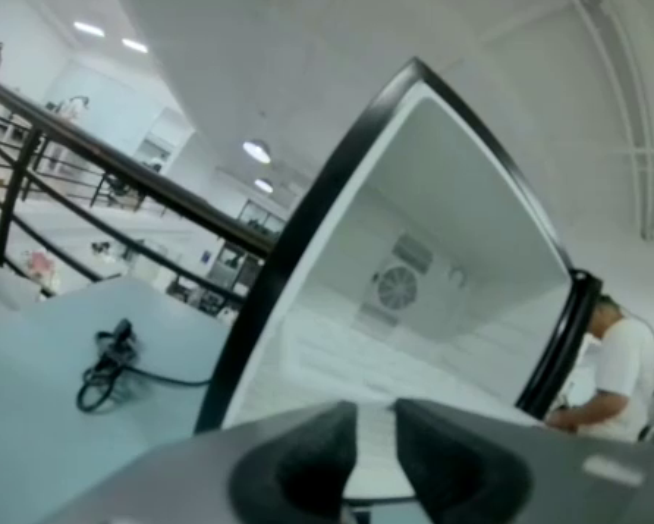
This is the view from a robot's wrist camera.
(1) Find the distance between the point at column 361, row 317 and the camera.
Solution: 38.6 cm
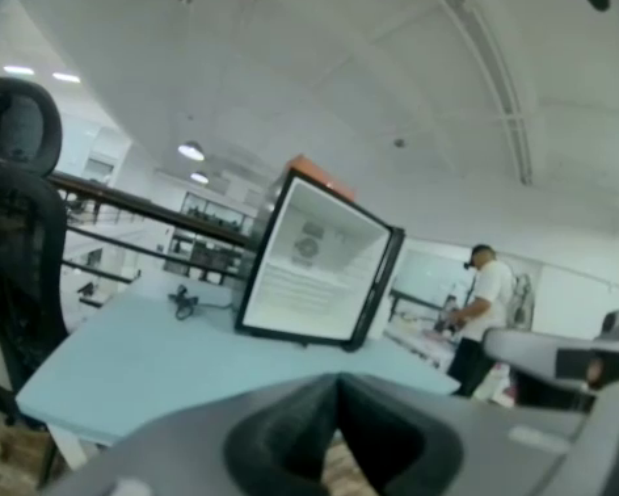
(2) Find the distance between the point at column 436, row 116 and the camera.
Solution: 231.1 cm
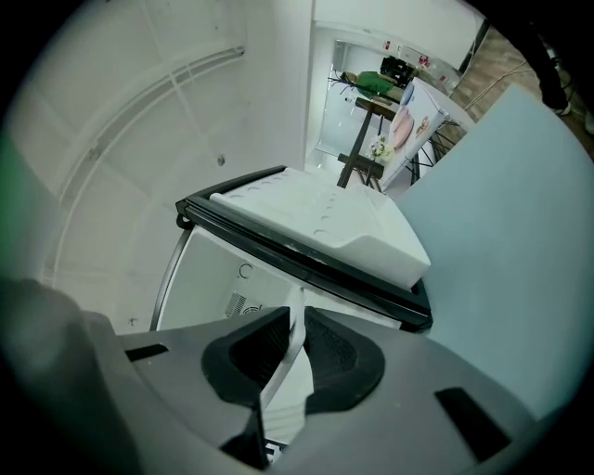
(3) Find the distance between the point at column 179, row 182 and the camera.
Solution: 194.3 cm
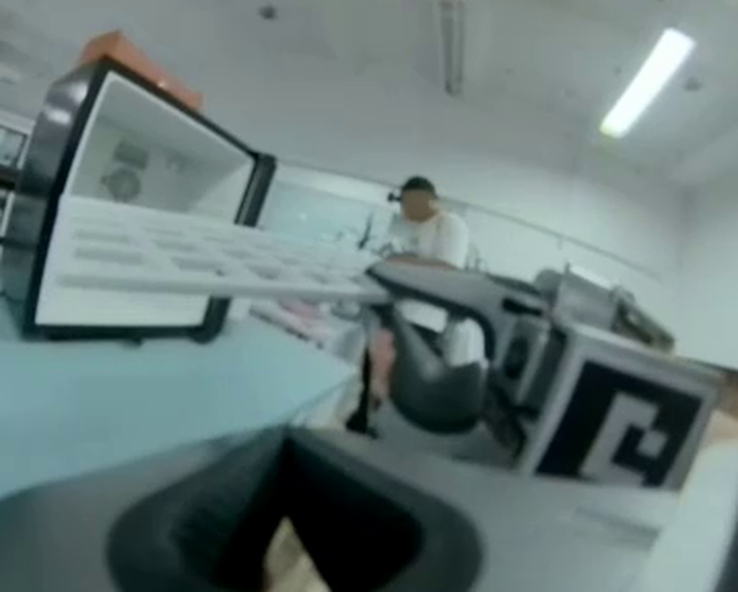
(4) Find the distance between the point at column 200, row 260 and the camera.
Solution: 12.0 cm
